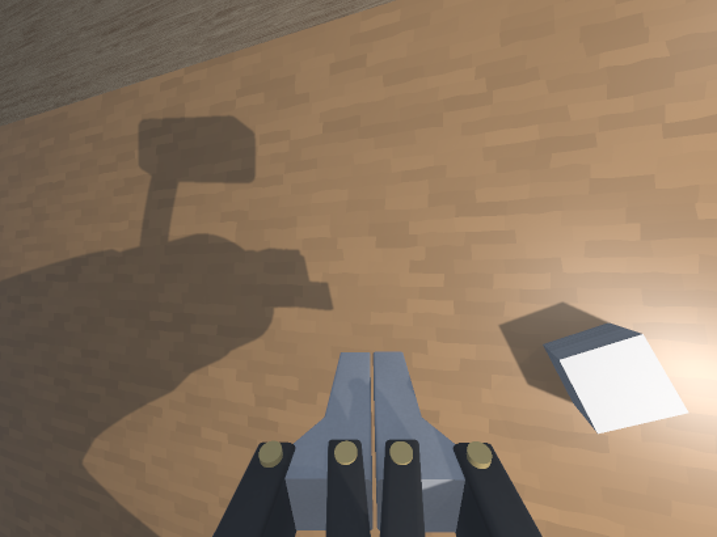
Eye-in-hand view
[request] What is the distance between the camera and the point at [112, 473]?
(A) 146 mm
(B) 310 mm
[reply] B
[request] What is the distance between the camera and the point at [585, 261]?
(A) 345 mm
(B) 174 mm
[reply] B
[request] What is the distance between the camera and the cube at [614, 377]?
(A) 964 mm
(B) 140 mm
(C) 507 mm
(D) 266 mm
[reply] B
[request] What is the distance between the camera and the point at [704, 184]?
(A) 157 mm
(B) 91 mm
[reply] A
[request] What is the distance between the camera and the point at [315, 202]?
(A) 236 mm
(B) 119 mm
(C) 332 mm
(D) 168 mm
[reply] A
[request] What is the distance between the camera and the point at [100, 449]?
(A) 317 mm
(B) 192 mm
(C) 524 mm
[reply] A
